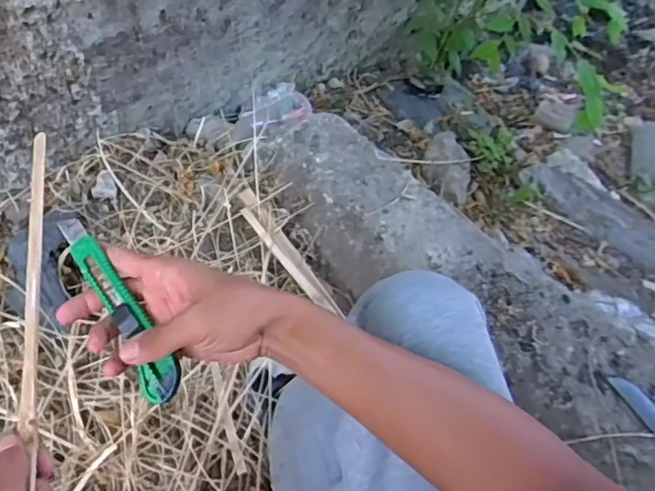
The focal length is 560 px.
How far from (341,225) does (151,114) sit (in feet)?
1.321

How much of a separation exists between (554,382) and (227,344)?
62.6 centimetres

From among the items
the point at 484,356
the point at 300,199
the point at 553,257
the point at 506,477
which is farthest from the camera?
the point at 553,257

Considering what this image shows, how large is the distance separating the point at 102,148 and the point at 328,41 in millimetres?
622

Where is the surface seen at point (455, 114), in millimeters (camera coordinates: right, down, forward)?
(335, -362, 1538)

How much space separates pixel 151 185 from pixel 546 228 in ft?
2.843

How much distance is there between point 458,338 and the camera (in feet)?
1.599

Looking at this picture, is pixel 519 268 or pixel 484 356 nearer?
pixel 484 356

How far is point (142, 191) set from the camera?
0.931 meters

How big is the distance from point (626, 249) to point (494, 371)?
944mm

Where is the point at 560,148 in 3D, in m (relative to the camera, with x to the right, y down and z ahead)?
(0.617, -0.275, 1.598)

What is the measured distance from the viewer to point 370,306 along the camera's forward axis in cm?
51.9

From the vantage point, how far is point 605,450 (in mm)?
847

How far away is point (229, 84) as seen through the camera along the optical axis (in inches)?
43.65

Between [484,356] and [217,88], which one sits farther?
[217,88]

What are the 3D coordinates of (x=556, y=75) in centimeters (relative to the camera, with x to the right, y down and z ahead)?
(78.0, -60.1, 201.1)

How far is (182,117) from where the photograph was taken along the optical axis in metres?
1.056

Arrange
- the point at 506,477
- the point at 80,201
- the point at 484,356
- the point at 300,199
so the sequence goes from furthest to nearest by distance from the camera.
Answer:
1. the point at 300,199
2. the point at 80,201
3. the point at 484,356
4. the point at 506,477

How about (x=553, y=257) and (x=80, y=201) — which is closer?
(x=80, y=201)

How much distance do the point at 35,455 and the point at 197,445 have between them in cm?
44.9

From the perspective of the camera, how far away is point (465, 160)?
1.324 meters

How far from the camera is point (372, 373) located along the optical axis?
0.422m

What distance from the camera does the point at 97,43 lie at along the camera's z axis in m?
0.782
